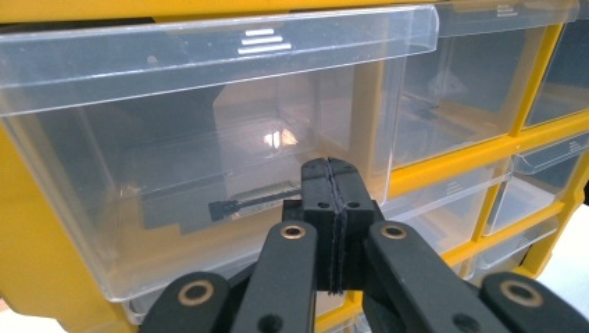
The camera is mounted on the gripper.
In this image, the depth of pixel (x=466, y=208) is roughly 22.4 cm.
When pixel (x=102, y=286) and pixel (x=574, y=229) are compared by distance to the camera, the closer is pixel (x=102, y=286).
The z-distance from the camera to pixel (x=393, y=85) is 13.4 cm.
The distance between the lens and pixel (x=414, y=307) is 5.3 cm.
From the lens, pixel (x=410, y=268) is about 6.2 cm away.
Pixel (x=493, y=58) has a depth from the camera of 16.6 cm.
The distance of pixel (x=574, y=229) from pixel (x=102, y=286) is about 55.8 cm.
